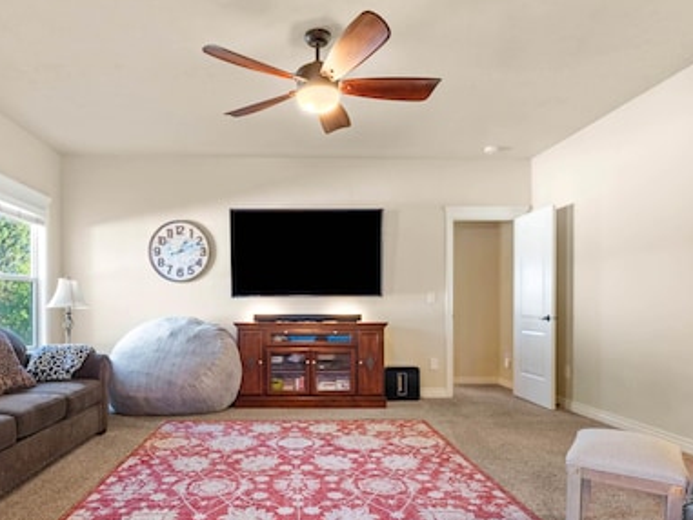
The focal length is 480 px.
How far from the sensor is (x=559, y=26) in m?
2.98

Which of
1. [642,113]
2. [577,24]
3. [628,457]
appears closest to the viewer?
[628,457]

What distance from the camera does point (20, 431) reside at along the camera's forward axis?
7.79 ft

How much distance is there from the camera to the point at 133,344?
13.8 ft

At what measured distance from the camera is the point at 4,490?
2197 millimetres

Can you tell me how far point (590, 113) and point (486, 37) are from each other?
1.74 m

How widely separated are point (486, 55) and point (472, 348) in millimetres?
3942

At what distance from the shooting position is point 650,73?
364cm

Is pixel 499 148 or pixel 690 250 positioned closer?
pixel 690 250

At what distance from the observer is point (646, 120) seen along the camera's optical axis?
3.92 meters

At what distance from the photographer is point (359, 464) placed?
2916mm

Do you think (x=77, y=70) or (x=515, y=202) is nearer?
(x=77, y=70)

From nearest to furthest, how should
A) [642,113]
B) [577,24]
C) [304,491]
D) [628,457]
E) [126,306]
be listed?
[628,457], [304,491], [577,24], [642,113], [126,306]

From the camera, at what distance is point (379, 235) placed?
204 inches

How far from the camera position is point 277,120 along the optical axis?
419cm

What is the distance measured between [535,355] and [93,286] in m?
4.58

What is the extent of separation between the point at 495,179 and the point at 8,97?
4.60 m

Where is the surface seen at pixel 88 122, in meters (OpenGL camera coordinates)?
(-2.24, 1.17, -4.11)

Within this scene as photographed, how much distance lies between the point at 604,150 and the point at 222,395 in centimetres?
393

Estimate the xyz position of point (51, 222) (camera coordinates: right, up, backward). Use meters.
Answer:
(-2.98, 0.36, -4.65)

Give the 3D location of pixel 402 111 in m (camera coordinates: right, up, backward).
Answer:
(0.43, 1.16, -4.09)

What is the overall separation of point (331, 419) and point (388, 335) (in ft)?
4.49

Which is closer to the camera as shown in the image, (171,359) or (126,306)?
(171,359)
